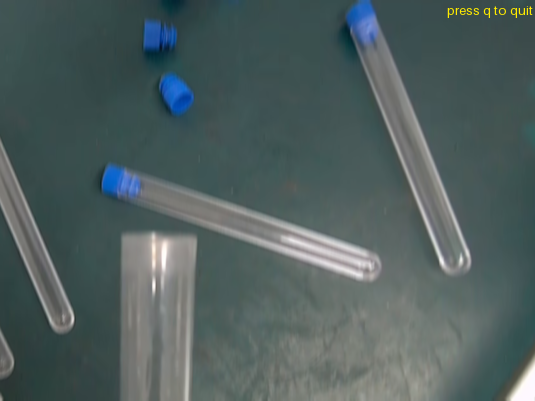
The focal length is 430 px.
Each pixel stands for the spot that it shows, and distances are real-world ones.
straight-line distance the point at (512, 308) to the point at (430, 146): 3.7 in
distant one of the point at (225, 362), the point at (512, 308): the point at (512, 308)
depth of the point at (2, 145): 9.2 in
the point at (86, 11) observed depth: 10.8 in
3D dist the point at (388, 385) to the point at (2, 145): 10.0 in
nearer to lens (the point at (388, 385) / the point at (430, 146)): the point at (388, 385)
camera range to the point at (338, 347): 9.4 in
